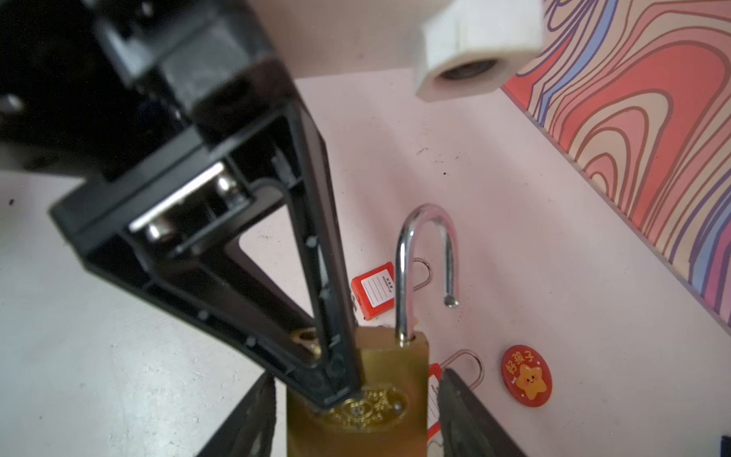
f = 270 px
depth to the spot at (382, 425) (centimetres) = 9.3
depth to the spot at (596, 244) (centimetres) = 35.8
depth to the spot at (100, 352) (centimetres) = 22.8
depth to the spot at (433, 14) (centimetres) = 7.0
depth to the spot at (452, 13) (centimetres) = 6.9
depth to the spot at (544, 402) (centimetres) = 25.9
